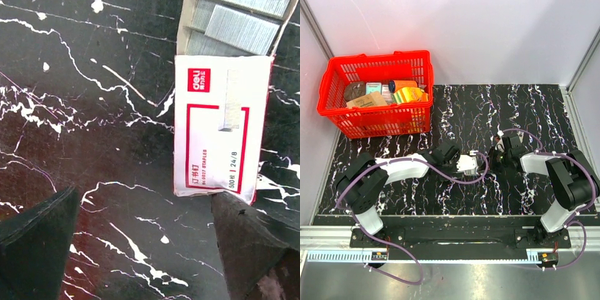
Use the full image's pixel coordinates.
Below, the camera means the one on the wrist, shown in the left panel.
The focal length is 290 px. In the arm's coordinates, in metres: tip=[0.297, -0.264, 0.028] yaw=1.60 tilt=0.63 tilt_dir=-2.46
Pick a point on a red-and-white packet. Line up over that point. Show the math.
Red-and-white packet: at (224, 129)
Where the gripper would land: (156, 181)
Offset right in the picture ≈ 0.037 m
Offset up in the picture ≈ 0.041 m
Picture right, in the arm's axes = (cos(yaw), sin(yaw)) = (cos(1.60), sin(1.60)) = (-0.029, 1.000)
Picture up, in the arm's axes = (-sin(yaw), cos(yaw)) = (-1.000, -0.029)
Move = offset right · picture right + offset up · picture up = 0.037 · (-0.029, 1.000) + 0.041 · (-1.000, -0.029) = (-0.042, 0.036) m
Target = tip + move = (0.297, -0.264) + (-0.042, 0.036) = (0.255, -0.228) m
Distance to move = √((-0.042)² + 0.036²) = 0.055 m
Already lined up (within 0.02 m)? 0.055 ≥ 0.02, so no
